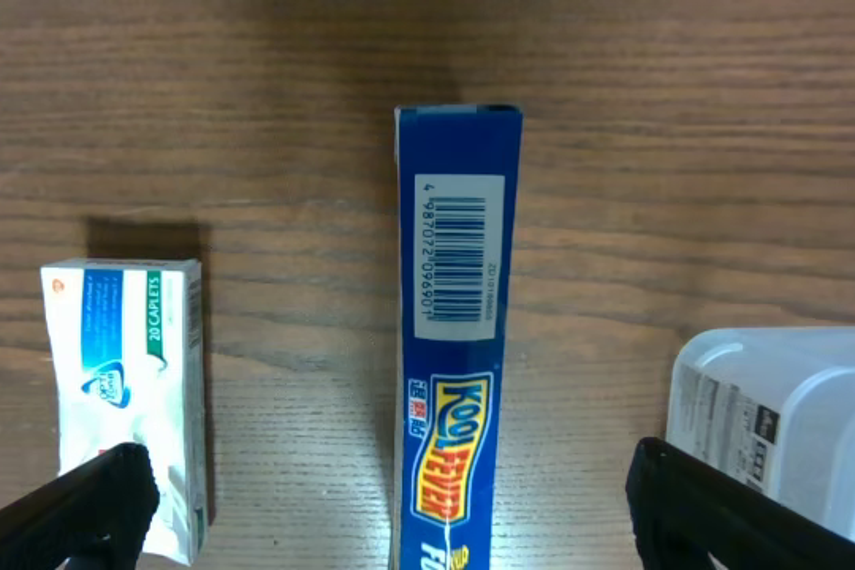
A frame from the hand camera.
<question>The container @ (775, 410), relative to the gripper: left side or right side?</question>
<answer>Right, judging by the image.</answer>
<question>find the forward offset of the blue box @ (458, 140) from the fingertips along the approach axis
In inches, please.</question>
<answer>1.4 in forward.</answer>
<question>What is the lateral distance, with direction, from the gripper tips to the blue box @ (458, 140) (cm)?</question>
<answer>Estimate: 1.7 cm right.</answer>
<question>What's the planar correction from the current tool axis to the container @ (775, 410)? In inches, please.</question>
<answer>It's 4.7 in right and 1.1 in down.</answer>
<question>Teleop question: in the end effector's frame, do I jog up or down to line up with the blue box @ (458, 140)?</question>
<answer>Go up.</answer>
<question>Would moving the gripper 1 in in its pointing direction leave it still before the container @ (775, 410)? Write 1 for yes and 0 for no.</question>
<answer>1</answer>
